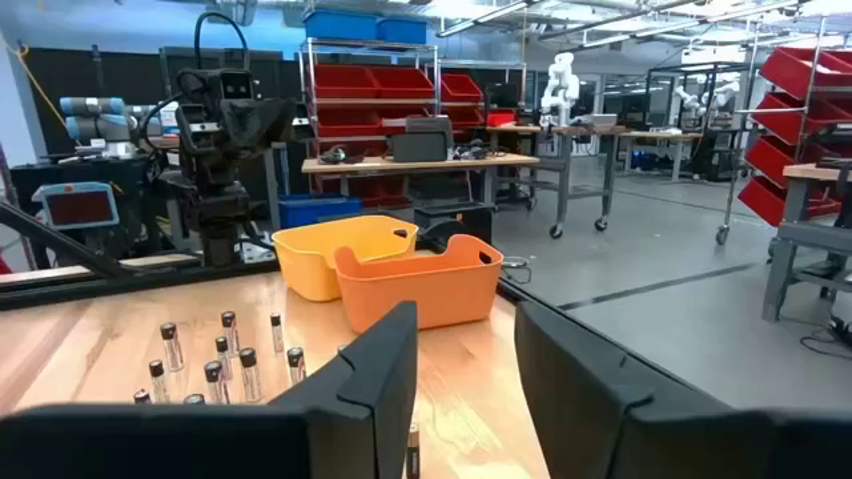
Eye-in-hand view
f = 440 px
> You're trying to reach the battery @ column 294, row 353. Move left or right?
Left.
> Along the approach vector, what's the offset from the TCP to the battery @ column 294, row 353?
0.227 metres.
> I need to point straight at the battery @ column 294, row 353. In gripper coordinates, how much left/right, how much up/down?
Left: 0.130 metres and down: 0.170 metres.
